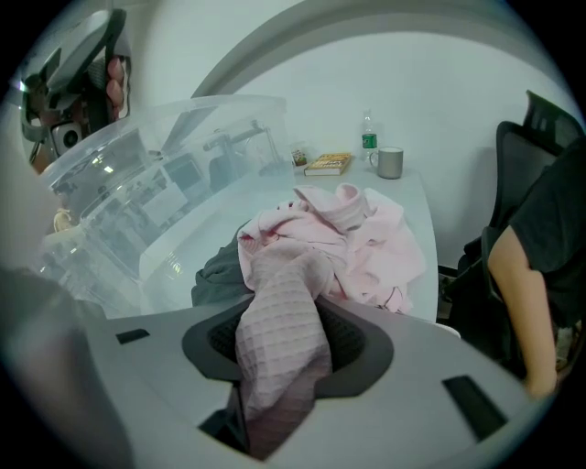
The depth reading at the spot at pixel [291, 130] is 707 millimeters.
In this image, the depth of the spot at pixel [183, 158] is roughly 434 millimeters.
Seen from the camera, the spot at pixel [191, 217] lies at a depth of 484 millimeters.
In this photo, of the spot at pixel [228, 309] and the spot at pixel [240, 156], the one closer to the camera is the spot at pixel [228, 309].
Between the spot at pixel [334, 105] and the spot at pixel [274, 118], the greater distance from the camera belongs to the spot at pixel [334, 105].
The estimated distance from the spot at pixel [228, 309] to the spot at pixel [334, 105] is 806 millimeters.
